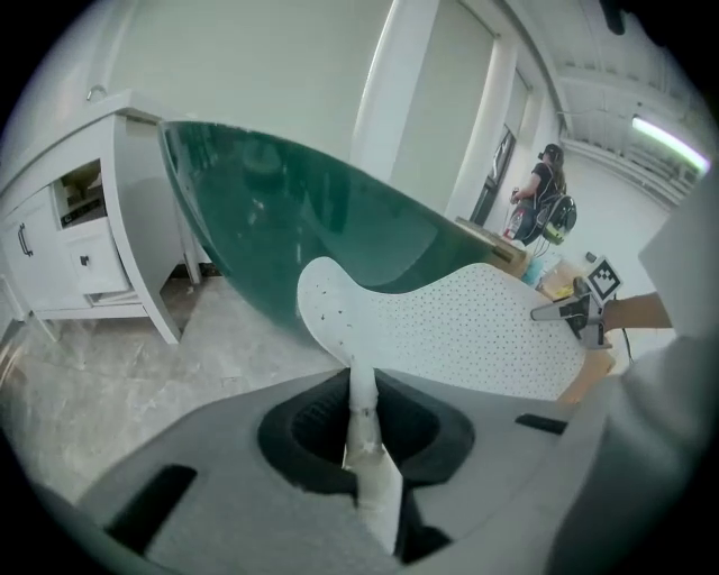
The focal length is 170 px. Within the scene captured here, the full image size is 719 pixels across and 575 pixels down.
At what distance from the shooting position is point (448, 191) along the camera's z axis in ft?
4.30

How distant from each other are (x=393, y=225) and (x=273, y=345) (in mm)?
615

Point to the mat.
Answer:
(449,325)

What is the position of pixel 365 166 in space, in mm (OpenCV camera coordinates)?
(31, -658, 815)

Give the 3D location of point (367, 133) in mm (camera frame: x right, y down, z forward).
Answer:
(42, -811, 711)

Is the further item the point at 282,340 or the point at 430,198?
the point at 430,198

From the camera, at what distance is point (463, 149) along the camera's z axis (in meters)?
1.09

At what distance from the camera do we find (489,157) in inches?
39.69

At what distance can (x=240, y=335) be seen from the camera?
0.59 metres

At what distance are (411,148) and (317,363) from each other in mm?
1409

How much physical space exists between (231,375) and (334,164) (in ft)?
2.18

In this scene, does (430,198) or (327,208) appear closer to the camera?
(327,208)

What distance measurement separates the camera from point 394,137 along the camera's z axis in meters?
0.76

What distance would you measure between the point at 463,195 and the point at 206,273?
2002mm

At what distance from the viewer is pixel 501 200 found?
1612 millimetres

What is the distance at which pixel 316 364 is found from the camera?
23.05 inches

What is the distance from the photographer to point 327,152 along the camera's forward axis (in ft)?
2.67

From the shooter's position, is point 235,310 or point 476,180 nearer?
point 235,310
